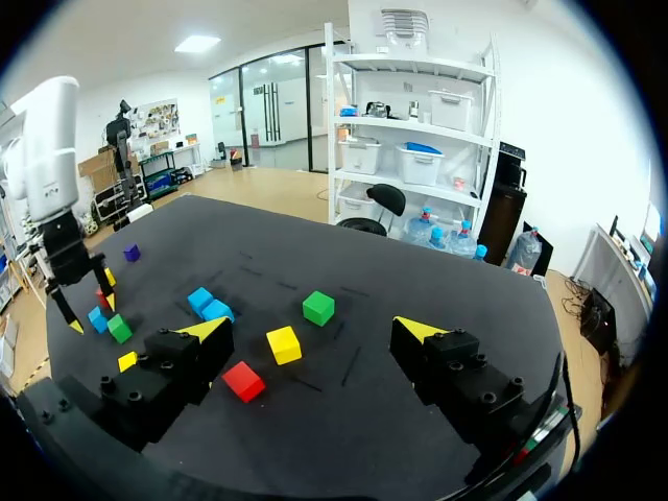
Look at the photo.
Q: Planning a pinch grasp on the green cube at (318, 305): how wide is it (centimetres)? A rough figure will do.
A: About 4 centimetres.
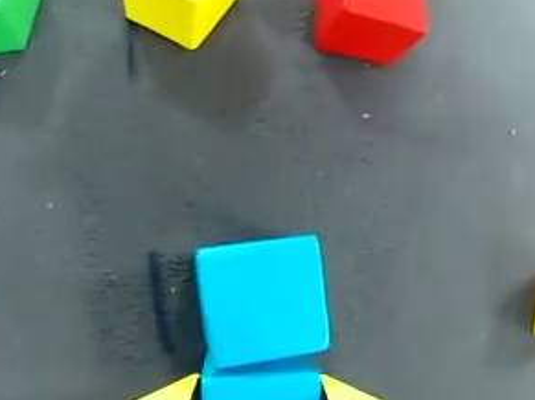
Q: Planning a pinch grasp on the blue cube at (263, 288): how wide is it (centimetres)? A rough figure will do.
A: About 3 centimetres.
